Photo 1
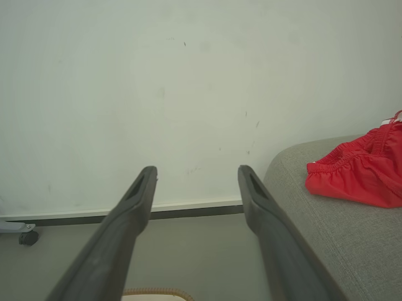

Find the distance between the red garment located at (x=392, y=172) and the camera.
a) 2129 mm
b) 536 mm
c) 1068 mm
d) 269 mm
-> d
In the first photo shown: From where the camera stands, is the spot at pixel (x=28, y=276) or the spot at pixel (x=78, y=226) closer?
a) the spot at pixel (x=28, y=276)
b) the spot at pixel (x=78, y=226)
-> a
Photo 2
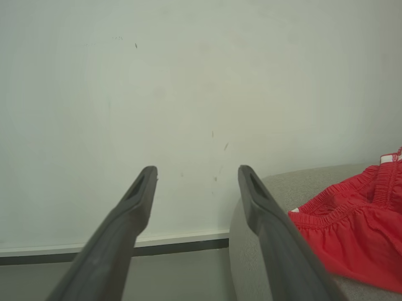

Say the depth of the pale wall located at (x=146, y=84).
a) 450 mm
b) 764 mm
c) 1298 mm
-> a
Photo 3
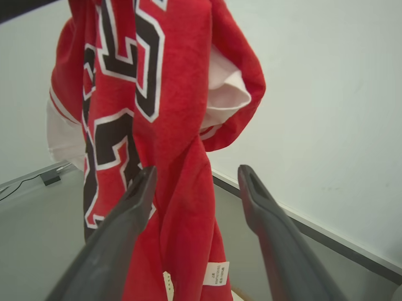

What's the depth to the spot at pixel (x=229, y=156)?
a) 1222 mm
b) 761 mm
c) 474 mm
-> b
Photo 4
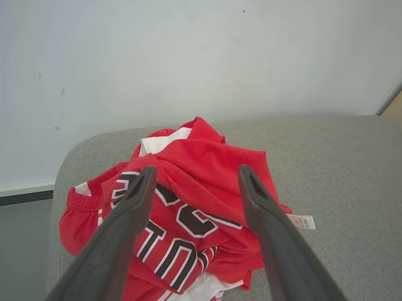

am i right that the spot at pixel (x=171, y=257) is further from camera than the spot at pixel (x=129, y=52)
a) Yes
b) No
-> b
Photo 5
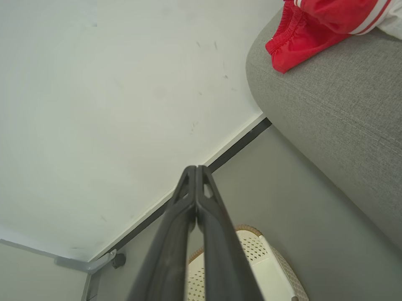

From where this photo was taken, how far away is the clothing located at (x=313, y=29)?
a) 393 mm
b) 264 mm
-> b
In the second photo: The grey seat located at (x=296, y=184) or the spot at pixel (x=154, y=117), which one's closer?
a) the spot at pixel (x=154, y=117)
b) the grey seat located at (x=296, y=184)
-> b
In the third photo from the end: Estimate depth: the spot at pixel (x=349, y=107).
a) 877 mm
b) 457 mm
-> b
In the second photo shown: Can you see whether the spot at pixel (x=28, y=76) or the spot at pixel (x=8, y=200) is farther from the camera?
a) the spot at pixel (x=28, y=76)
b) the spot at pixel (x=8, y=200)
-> b
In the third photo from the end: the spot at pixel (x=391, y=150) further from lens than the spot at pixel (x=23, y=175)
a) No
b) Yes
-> a
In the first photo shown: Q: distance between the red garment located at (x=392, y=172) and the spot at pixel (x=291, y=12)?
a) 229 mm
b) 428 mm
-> b
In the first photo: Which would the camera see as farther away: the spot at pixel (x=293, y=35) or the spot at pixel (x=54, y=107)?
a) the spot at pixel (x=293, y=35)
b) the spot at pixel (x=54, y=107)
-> b
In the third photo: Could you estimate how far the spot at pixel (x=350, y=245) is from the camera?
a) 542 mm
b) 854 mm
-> a
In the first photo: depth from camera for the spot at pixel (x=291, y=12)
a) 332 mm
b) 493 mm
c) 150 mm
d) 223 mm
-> b
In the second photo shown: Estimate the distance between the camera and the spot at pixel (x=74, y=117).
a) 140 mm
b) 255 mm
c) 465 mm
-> c
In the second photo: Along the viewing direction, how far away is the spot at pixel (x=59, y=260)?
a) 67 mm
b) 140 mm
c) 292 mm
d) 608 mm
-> d
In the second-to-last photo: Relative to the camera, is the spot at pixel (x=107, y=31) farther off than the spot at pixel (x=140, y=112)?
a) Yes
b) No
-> b
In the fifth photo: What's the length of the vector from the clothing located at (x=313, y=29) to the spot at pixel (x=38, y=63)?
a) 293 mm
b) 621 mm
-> b
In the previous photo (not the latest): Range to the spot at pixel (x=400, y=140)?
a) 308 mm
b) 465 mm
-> b
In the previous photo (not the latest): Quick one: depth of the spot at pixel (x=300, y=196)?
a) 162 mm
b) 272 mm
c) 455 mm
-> b
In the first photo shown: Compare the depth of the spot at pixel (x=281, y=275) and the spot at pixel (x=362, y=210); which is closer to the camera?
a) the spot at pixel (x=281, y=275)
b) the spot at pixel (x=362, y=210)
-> a
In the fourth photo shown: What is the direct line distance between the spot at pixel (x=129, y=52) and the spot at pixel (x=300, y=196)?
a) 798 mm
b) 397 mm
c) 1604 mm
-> b
